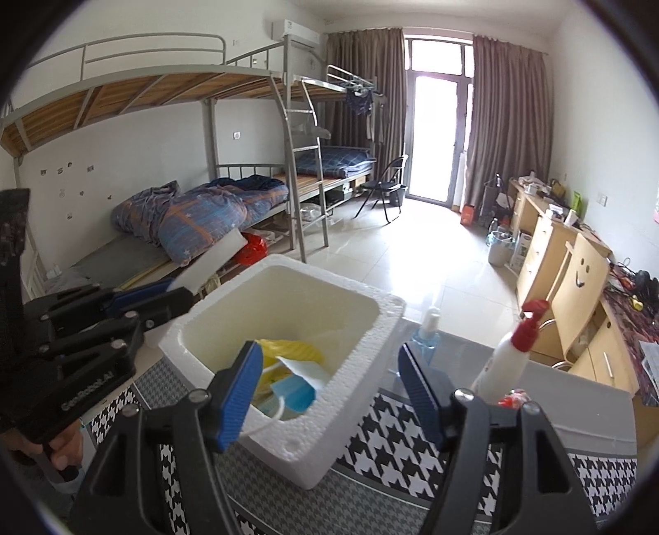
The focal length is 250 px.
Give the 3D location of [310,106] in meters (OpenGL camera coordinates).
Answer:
(-0.147, 1.338, -1.603)

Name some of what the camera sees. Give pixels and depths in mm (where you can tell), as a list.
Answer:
- blue spray bottle (426, 333): 276 mm
- strip (214, 255): 152 mm
- houndstooth-patterned table (391, 445): 250 mm
- yellow sponge (293, 352)
- box (363, 350): 182 mm
- smiley-face chair (581, 272)

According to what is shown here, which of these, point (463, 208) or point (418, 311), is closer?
point (418, 311)

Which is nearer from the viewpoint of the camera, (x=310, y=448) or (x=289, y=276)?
(x=310, y=448)

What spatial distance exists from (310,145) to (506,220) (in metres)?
2.155

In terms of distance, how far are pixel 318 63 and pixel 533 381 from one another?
169.37 inches

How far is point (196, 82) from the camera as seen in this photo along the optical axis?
3.479 ft

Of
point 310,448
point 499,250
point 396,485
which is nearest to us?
point 310,448

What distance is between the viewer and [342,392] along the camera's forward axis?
0.499 feet

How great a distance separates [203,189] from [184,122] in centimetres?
112.1

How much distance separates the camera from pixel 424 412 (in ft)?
0.265

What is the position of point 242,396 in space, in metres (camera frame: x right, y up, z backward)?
(-0.034, -0.045, -0.087)

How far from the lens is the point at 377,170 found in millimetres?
3283

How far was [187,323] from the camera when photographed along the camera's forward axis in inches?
7.97

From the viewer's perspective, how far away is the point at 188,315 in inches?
8.31

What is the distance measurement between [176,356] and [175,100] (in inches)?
93.84

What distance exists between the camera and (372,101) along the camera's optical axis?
2237 millimetres

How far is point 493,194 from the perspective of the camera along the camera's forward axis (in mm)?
2359
